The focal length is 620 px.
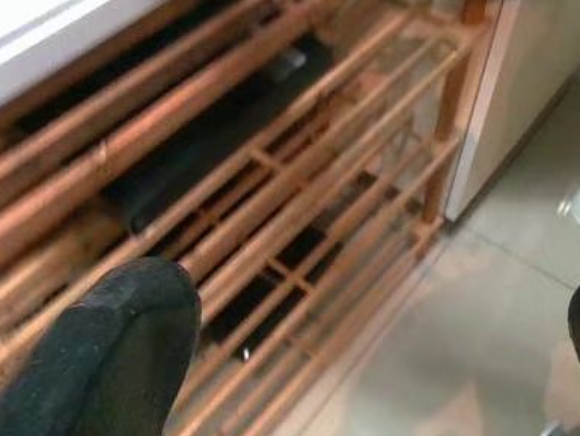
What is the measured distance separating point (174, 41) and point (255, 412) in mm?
594

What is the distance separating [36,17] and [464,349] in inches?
29.04

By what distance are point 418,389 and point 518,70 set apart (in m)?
0.452

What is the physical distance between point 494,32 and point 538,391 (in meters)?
0.498

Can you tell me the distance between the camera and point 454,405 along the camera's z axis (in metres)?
0.836

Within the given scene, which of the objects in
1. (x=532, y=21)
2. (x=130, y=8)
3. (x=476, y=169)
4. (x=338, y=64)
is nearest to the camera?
(x=130, y=8)

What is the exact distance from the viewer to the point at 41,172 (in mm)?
316

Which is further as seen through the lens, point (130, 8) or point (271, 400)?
point (271, 400)

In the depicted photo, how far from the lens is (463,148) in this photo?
2.759 feet

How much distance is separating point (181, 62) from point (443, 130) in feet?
1.705

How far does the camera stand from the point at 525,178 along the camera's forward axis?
0.979 meters

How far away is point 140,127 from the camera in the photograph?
0.328 meters

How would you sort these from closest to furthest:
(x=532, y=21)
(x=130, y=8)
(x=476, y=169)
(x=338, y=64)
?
(x=130, y=8) < (x=338, y=64) < (x=532, y=21) < (x=476, y=169)

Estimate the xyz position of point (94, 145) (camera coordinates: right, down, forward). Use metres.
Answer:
(-0.102, -0.038, 0.330)

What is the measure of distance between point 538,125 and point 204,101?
824 millimetres

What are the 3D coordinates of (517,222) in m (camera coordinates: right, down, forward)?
(0.359, 0.008, 0.946)

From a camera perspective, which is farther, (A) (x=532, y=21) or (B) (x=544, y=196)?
(B) (x=544, y=196)

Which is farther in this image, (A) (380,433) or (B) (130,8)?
(A) (380,433)

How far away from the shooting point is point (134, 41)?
0.363m

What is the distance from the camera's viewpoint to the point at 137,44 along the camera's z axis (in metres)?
0.365

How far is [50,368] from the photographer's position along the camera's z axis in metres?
0.067

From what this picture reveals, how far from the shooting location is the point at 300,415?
0.830m

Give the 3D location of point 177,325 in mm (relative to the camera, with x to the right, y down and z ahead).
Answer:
(-17, 16, 93)
